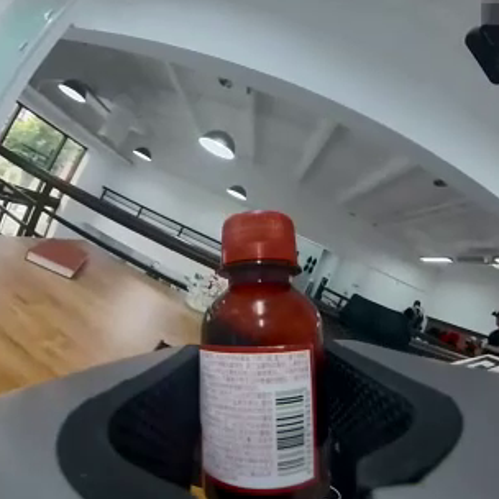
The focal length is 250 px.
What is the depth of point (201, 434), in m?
0.08
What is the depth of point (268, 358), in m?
0.07
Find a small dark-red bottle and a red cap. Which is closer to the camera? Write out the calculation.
Small dark-red bottle: pixel (263, 411), depth ≈ 6.8 cm
Red cap: pixel (253, 235), depth ≈ 9.2 cm
Comparison: 6.8 < 9.2
Closer: small dark-red bottle
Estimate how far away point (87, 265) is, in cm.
88.6
